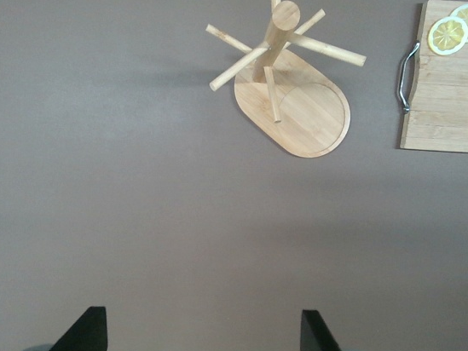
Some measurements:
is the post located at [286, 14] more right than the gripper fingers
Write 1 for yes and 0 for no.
1

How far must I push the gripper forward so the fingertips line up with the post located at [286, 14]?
5.5 inches from the fingertips.

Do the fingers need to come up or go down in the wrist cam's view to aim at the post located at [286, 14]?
Go up to aim at the post located at [286, 14].

